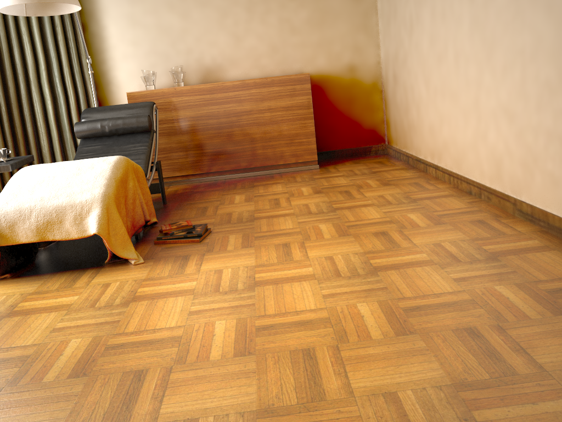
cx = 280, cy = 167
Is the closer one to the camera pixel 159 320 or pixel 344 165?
pixel 159 320

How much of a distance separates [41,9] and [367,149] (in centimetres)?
322

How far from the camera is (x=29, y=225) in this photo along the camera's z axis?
239 centimetres

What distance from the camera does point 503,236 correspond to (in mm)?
2316

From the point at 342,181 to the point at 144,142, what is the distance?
5.19ft

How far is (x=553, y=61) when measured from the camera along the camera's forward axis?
214cm

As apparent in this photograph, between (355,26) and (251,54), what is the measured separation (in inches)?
42.5

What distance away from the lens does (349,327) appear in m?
1.63

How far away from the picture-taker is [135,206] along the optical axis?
2.84m

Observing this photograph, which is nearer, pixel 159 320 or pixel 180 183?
pixel 159 320

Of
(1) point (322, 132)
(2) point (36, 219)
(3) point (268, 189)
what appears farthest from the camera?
(1) point (322, 132)

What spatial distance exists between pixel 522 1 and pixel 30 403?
2560 mm

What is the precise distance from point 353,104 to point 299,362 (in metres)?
3.77

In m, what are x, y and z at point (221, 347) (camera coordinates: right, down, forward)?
(-0.20, 0.59, 1.59)

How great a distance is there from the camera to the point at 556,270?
190 centimetres

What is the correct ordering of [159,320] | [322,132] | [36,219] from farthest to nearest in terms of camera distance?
[322,132] → [36,219] → [159,320]

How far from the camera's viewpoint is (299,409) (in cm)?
125

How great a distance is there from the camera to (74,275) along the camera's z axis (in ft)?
7.91

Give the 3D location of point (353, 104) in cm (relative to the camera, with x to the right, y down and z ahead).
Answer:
(74, -64, 495)

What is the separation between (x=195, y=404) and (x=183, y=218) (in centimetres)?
205

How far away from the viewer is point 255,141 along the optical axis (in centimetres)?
451

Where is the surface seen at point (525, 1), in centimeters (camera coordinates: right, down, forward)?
(116, -78, 230)

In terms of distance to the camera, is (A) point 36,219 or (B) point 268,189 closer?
(A) point 36,219
